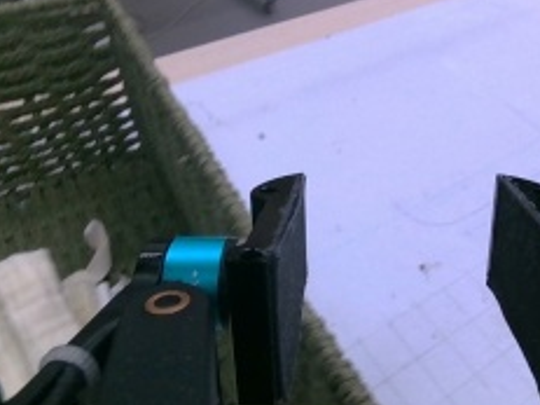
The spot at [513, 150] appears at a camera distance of 14 in.
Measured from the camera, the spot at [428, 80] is 16 in away.
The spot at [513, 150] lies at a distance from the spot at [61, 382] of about 14 in.
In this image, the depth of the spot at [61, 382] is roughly 3 in.
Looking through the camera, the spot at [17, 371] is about 9 in away.
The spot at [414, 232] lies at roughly 12 in from the camera.
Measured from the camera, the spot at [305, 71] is 17 in away.
